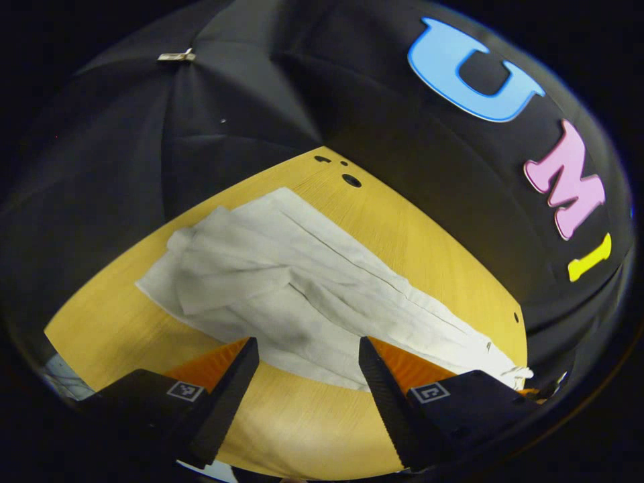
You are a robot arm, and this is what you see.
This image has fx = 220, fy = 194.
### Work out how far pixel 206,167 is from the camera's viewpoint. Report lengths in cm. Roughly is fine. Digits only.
51

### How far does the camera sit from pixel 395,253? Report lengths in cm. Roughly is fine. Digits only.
38

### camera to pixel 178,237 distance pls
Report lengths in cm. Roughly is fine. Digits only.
18

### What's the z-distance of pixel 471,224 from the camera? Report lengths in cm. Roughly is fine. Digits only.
53

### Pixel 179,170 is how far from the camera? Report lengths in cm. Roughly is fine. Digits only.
45

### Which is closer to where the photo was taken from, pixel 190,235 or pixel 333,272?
pixel 190,235

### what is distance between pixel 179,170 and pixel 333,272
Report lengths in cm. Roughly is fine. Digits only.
51

